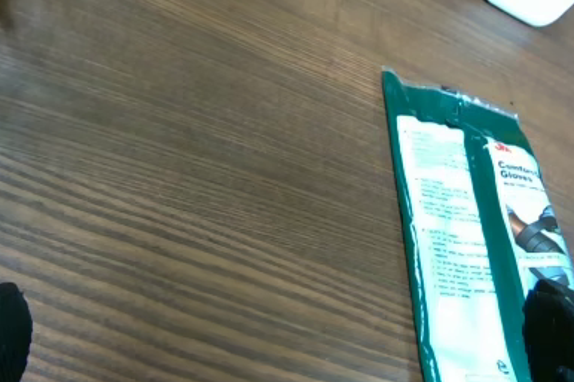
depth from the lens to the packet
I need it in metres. About 0.308 metres.
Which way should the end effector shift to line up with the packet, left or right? Right.
